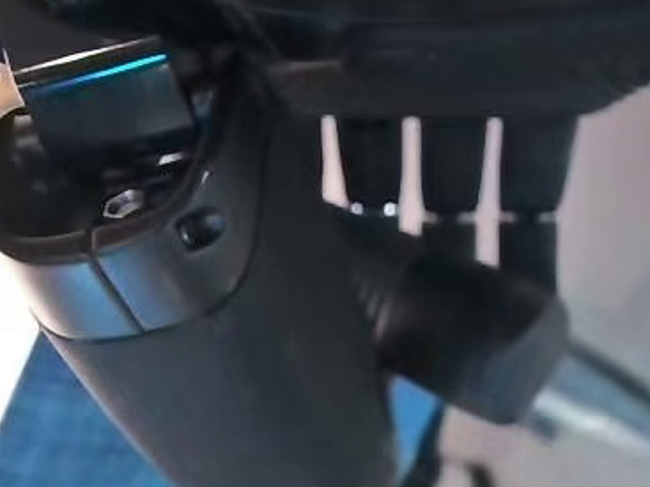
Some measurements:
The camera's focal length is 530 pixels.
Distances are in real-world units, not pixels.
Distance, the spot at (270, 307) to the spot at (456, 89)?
about 3.6 cm
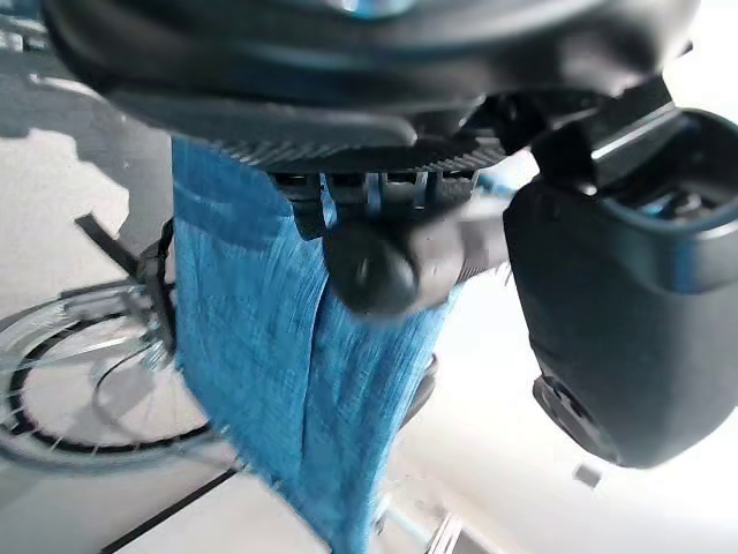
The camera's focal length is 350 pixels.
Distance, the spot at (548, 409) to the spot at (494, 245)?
about 8.1 cm
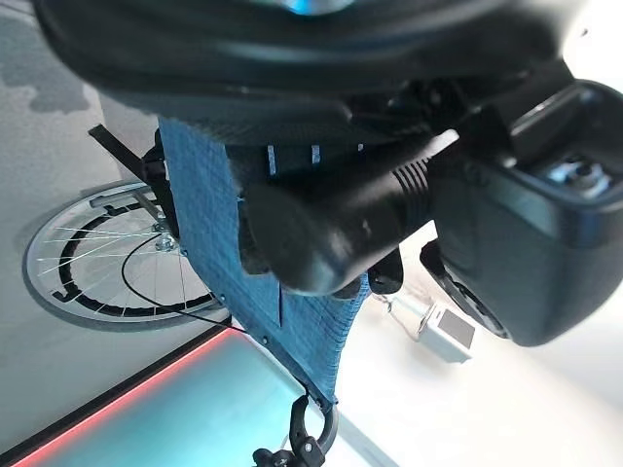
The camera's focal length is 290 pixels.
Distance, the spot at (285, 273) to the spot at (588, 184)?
about 7.0 cm
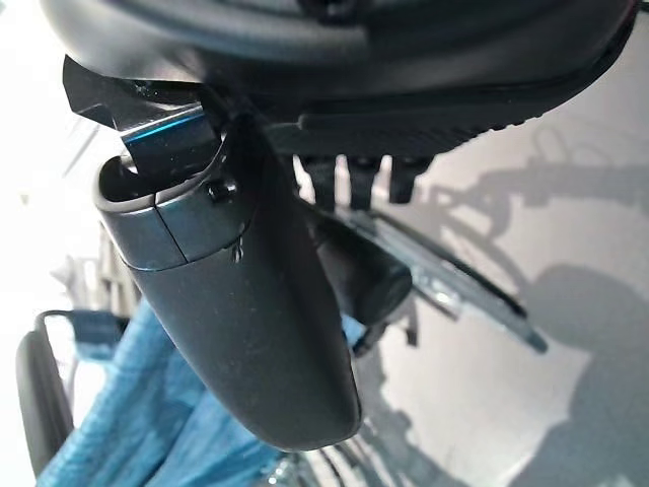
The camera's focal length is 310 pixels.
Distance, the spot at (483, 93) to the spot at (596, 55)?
about 2.1 cm
